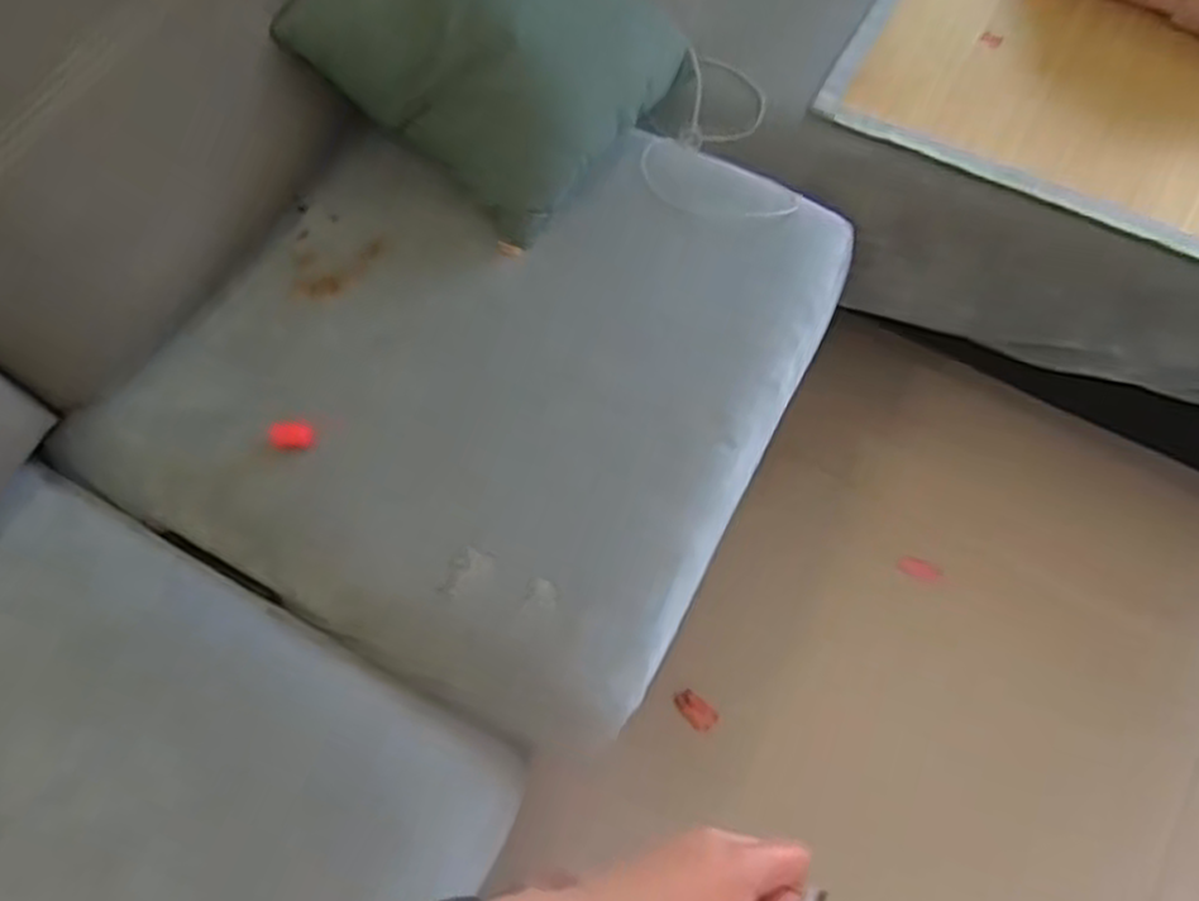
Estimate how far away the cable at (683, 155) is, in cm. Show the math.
Edge pixels: (714, 58), (714, 220)
Physical size ≈ 21.2 cm
Size in the image = 220 − 58 = 162 px
Focal length ≈ 920 px
Distance = focal length × physical size ÷ size in the image = 920 × 21.2 ÷ 162 = 120.4 cm
